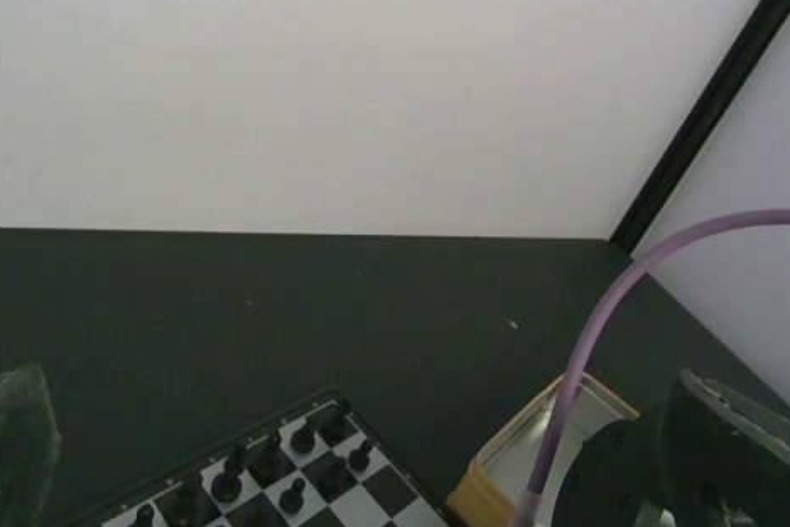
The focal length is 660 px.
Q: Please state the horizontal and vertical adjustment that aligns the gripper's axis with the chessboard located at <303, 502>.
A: 39 mm left / 299 mm down.
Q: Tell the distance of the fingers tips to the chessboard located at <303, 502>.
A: About 376 mm.
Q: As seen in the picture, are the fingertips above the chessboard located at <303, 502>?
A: Yes.
